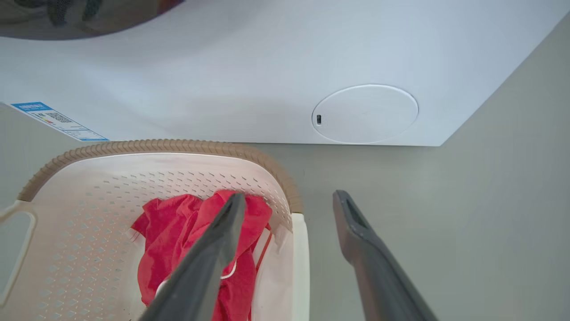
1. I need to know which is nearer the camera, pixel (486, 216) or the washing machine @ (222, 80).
It's the washing machine @ (222, 80).
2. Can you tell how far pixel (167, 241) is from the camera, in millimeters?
Roughly 275 millimeters.
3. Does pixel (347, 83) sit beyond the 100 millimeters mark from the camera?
yep
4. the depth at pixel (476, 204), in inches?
10.3 inches, roughly.
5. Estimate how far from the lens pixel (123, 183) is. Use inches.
Roughly 9.8 inches.
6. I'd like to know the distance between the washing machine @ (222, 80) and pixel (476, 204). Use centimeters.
Roughly 32.6 centimeters in a straight line.
